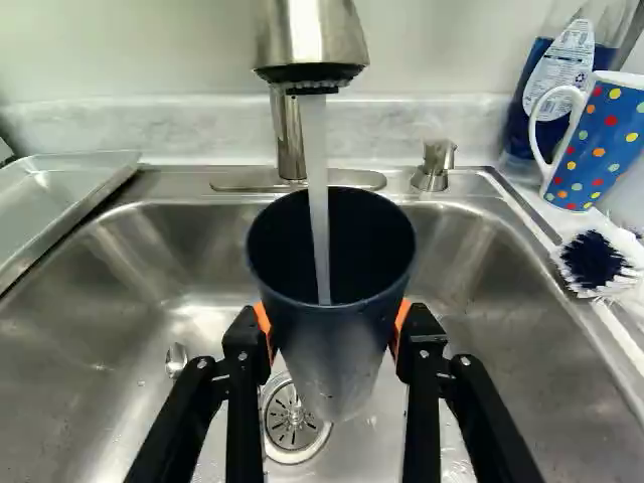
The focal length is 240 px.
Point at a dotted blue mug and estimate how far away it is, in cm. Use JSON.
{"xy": [600, 145], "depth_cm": 22.6}
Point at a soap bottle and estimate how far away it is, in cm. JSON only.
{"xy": [578, 44], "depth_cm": 23.5}
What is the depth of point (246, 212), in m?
0.308
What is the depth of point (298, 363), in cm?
11.5
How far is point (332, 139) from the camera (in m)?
0.367
